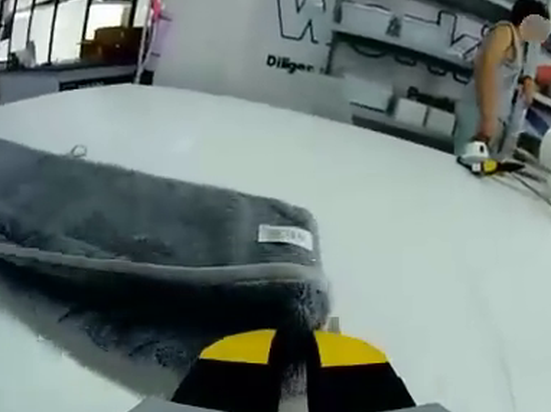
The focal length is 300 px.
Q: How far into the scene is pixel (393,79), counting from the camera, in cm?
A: roughly 234.2cm
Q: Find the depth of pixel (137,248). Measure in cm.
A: roughly 22.6cm
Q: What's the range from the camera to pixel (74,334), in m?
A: roughly 0.147m
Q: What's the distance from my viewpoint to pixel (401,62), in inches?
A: roughly 88.9in
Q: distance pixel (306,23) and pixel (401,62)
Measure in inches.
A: roughly 35.6in
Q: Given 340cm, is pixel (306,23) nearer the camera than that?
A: yep
